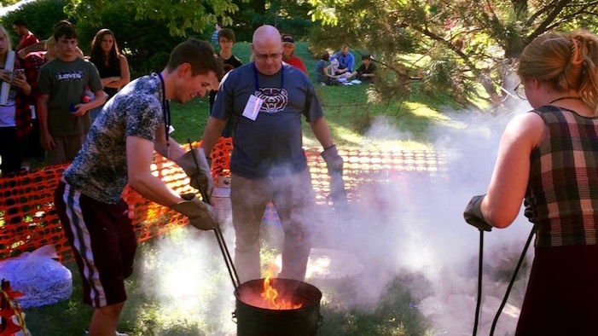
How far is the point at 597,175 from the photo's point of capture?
223 centimetres

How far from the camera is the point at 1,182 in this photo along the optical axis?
18.2 feet

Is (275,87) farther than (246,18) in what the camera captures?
No

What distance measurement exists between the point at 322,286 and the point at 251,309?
2031mm

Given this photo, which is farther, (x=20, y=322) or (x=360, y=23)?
(x=360, y=23)

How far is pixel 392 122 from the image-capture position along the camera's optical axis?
1102 centimetres

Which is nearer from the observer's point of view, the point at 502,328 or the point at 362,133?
the point at 502,328

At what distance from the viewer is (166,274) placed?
5.32 metres

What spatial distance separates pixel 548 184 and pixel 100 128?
7.46 feet

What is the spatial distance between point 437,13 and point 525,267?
7.91 feet

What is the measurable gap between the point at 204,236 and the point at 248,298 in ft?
9.16

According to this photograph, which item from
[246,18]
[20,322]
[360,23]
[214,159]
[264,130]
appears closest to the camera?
[20,322]

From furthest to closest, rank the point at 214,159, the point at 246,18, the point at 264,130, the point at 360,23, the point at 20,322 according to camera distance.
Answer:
the point at 246,18 > the point at 214,159 > the point at 360,23 > the point at 264,130 > the point at 20,322

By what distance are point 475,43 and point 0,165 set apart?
562cm

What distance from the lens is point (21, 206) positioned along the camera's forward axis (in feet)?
19.5

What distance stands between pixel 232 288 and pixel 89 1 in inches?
245

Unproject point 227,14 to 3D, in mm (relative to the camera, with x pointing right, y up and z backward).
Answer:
(-2588, 5561, -21031)

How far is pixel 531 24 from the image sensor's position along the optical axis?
502 centimetres

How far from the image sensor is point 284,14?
2166cm

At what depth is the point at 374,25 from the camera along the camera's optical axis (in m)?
5.39

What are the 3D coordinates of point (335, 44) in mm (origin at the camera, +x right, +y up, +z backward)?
(350, 1175, -5551)

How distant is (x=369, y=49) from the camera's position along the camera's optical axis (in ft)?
17.7

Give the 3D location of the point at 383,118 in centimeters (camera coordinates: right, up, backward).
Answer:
(107, 63, -738)
